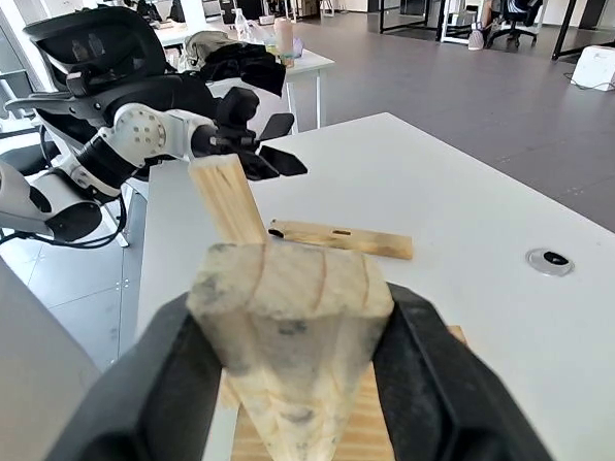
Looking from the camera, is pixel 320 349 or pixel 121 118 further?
pixel 121 118

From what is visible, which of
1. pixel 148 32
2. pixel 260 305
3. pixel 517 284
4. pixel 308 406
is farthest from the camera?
pixel 148 32

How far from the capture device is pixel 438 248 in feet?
1.494

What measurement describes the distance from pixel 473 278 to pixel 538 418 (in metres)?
0.170

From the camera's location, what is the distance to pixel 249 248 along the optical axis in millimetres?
82

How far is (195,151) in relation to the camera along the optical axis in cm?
41.9

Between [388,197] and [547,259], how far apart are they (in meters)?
0.255

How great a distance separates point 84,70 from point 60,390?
0.762 m

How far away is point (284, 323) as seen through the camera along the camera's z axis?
0.067 meters

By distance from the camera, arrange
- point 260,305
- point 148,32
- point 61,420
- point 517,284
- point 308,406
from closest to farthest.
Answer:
1. point 260,305
2. point 308,406
3. point 61,420
4. point 517,284
5. point 148,32

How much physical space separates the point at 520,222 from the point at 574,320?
178mm

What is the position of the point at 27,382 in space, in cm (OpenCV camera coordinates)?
(-18.4, 9.9, 19.5)

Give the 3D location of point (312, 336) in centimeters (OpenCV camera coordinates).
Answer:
(0.1, 2.5, 7.1)

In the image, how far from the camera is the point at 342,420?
0.104 m

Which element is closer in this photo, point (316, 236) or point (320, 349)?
point (320, 349)

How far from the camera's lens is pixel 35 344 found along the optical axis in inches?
8.40

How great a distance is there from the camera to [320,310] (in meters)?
0.067

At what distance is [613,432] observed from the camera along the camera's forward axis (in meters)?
0.247

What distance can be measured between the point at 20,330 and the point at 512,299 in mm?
468

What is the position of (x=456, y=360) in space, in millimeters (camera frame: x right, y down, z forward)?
(29, 26, 60)

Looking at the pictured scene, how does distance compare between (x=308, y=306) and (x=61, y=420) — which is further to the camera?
(x=61, y=420)

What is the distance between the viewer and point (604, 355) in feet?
0.986

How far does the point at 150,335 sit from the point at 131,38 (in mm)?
906
